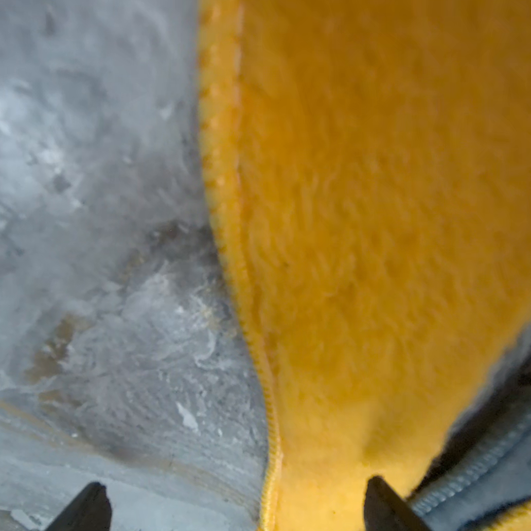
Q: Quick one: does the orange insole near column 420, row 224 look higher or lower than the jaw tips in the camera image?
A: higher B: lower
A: A
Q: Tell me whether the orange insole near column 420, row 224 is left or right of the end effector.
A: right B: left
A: A
